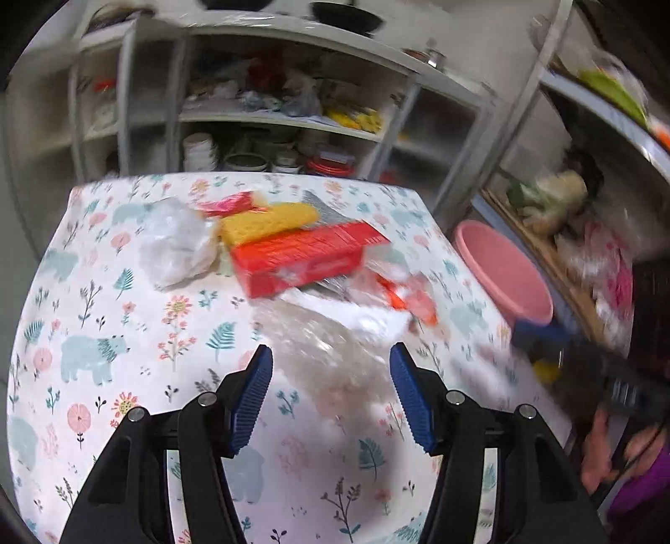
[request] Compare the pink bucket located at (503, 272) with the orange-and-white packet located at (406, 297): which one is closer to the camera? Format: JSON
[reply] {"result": "orange-and-white packet"}
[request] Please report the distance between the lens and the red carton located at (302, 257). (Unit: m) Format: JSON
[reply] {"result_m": 0.189}
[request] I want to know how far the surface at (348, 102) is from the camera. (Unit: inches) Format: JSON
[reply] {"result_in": 40.7}
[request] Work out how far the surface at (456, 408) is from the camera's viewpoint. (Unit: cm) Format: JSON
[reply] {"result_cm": 6.9}
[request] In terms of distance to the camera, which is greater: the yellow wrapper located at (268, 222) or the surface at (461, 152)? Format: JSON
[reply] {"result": "surface at (461, 152)"}
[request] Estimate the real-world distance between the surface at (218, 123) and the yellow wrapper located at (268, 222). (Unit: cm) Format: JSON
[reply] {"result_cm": 112.0}
